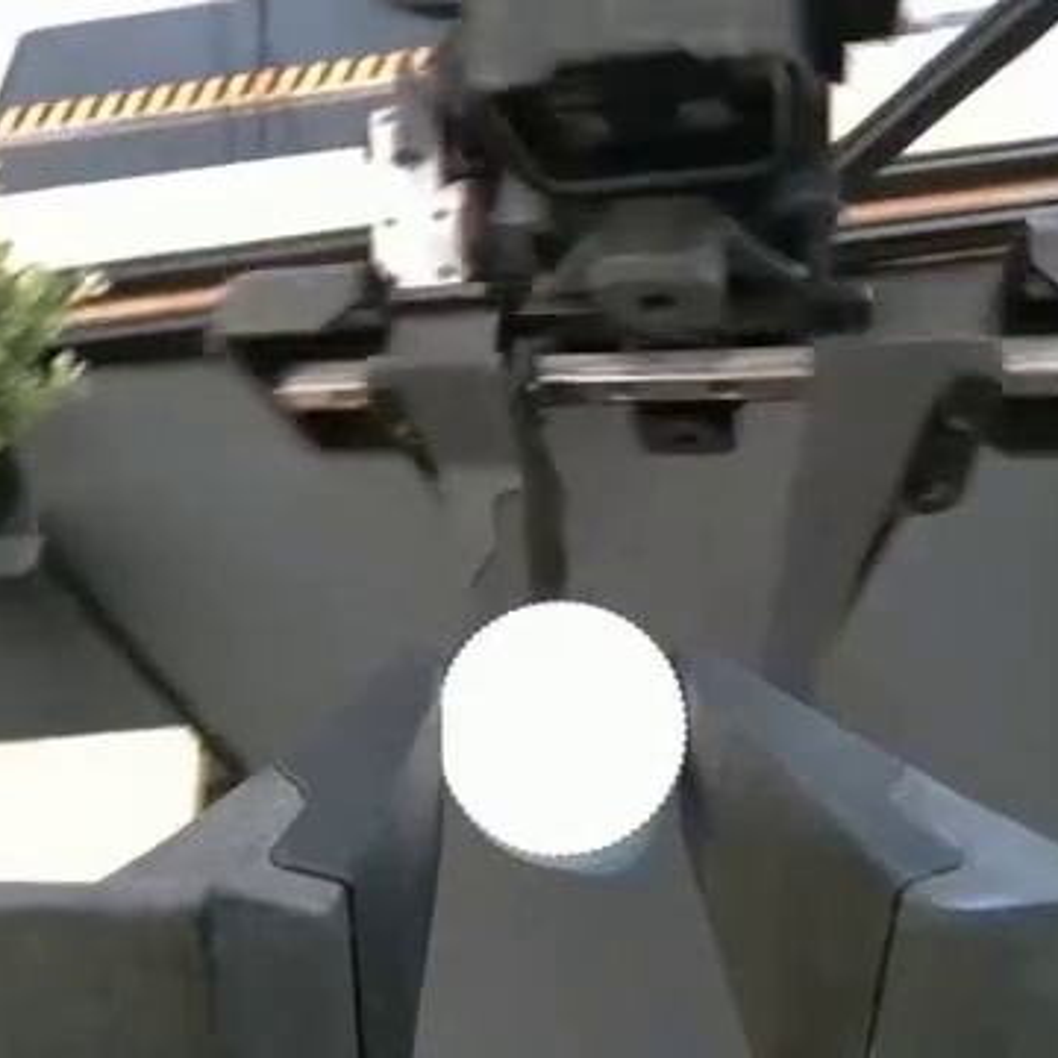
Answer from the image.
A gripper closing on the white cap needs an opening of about 0.026 m.
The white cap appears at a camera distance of 0.095 m.
